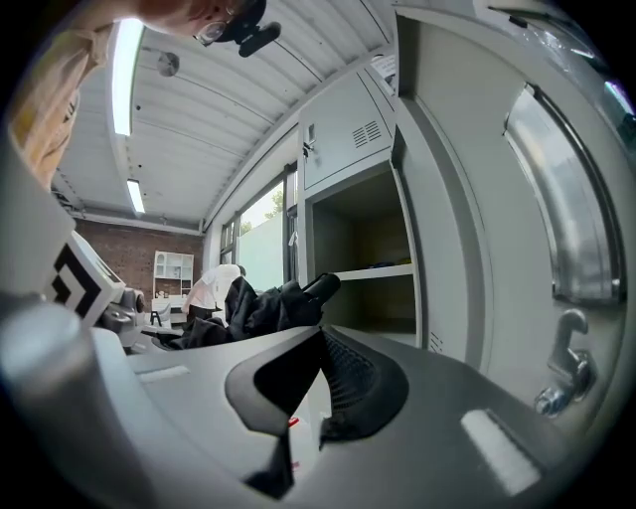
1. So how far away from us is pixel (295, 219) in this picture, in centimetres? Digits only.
153.6
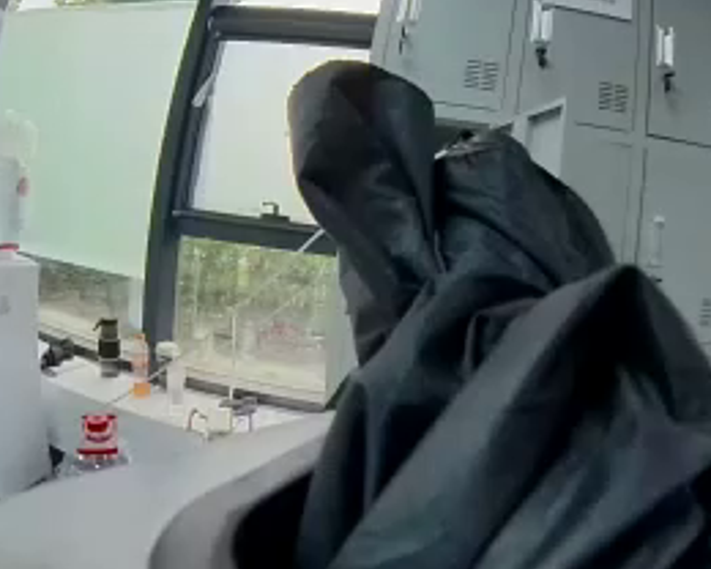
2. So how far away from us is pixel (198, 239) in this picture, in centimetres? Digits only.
170.8
